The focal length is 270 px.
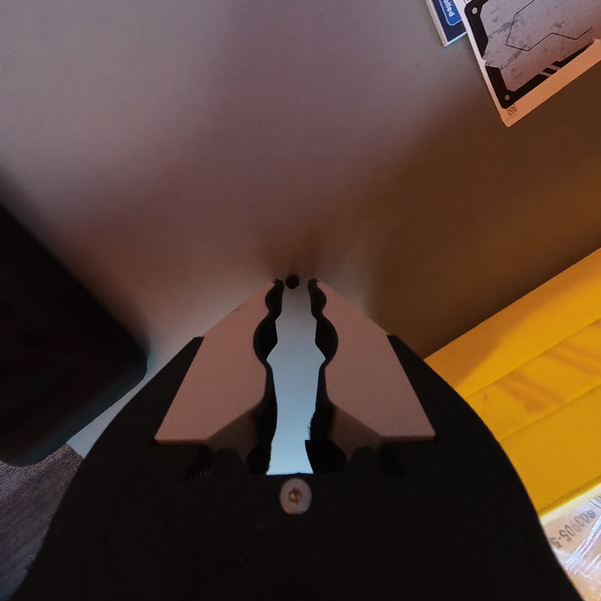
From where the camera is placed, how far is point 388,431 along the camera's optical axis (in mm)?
64

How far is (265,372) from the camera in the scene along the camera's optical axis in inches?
3.16

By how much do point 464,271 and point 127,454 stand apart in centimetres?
17.8

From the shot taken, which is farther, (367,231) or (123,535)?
(367,231)

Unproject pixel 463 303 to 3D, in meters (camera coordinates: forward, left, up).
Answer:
(0.166, -0.100, -0.003)

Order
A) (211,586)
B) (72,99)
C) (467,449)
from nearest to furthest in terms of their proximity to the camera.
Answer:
(211,586) < (467,449) < (72,99)

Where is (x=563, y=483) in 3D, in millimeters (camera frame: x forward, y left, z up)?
(72, -71, -50)

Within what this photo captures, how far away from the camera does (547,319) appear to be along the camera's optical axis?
0.133 metres

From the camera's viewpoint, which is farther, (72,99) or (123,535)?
(72,99)

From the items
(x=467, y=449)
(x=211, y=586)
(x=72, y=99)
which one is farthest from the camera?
(x=72, y=99)

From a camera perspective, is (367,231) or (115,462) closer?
(115,462)

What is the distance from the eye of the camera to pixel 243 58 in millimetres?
137

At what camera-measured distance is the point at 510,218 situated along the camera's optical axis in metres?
0.158

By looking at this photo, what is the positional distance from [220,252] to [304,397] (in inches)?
4.03

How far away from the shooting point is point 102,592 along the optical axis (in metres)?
0.039

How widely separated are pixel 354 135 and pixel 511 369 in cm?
13.7

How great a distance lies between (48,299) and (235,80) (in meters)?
0.143

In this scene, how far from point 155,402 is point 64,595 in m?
0.037

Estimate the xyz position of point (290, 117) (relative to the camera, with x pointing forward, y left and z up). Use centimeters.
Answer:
(14.3, 0.5, 9.4)

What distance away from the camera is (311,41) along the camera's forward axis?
13.7 centimetres

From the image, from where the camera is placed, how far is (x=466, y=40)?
0.140 m

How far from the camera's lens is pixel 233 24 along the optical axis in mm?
134

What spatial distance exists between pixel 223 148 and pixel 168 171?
0.031 meters
